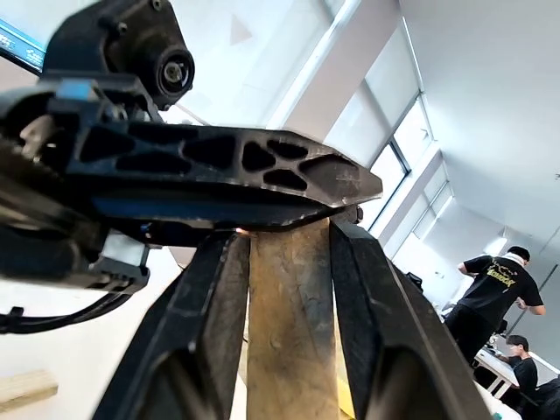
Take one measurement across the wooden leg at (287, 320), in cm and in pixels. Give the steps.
Physical size: about 2.8 cm
Endpoints: (249, 320), (332, 320)
Size in pixels = 332 - 249 = 83 px
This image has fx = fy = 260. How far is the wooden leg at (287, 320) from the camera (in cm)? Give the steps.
Distance = focal length * physical size / size in pixels = 260 * 2.8 / 83 = 8.8 cm
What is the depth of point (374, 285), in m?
0.061
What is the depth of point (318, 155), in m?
0.085
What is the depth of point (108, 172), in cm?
7.5
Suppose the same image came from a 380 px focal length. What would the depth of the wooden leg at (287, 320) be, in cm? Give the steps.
Distance = focal length * physical size / size in pixels = 380 * 2.8 / 83 = 12.8 cm
